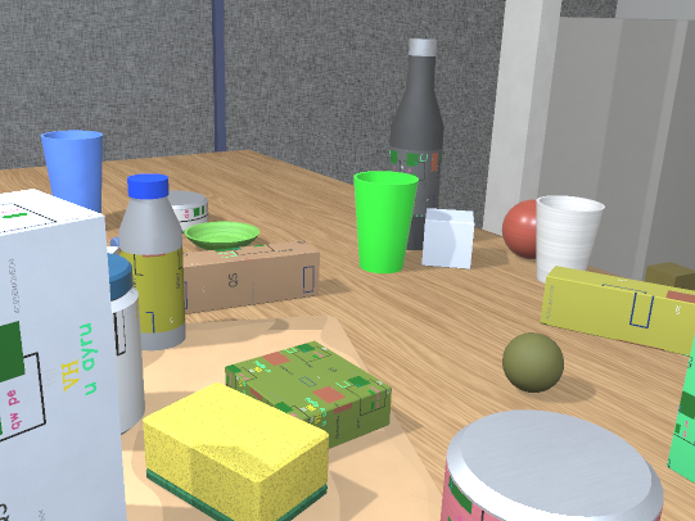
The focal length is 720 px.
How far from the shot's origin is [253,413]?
0.402m

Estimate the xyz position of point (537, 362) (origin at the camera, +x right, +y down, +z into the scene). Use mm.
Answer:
(130, 70, 500)

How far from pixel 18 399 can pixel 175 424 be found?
0.116 metres

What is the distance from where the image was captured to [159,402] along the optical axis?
486 mm

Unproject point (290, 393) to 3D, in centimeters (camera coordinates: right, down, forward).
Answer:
(-3.5, 8.2, 44.8)

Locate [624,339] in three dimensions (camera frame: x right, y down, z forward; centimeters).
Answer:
(23.2, 6.6, 61.1)

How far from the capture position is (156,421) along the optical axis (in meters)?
0.390

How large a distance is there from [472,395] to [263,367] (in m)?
0.150

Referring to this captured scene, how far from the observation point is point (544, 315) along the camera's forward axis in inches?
25.16

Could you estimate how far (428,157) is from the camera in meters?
0.801

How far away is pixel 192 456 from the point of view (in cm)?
37.3

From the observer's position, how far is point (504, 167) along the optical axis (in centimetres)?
184.4

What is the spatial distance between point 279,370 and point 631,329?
310mm

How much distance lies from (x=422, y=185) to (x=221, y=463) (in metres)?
0.508

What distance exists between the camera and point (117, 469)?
329 mm

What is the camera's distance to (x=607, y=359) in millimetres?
579

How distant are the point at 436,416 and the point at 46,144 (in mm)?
558

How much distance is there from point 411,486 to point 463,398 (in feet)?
0.377
